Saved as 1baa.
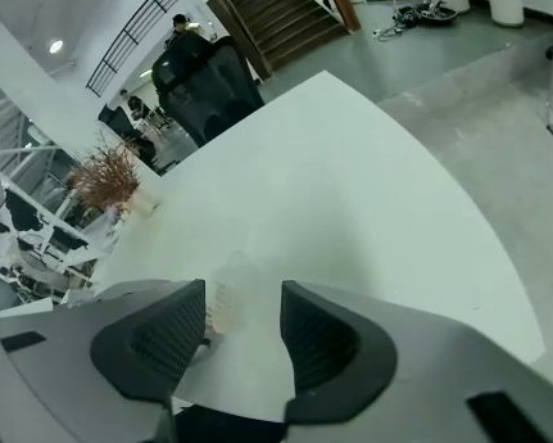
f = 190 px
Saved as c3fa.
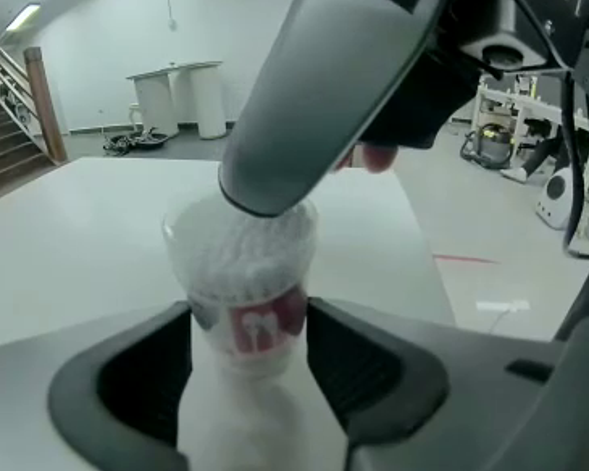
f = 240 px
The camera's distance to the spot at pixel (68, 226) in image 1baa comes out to 846mm.
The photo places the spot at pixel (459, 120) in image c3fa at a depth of 2705mm.
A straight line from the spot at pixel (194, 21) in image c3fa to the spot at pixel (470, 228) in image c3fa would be 3102mm long.
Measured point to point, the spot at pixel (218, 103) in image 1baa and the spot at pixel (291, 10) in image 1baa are 2816mm apart.
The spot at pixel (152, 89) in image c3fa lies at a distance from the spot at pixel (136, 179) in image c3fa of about 2438mm.
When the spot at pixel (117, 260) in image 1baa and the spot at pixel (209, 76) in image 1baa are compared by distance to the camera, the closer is the spot at pixel (117, 260) in image 1baa.
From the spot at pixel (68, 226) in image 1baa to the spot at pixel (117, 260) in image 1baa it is 947mm.
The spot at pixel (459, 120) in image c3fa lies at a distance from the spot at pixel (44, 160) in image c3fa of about 4970mm.
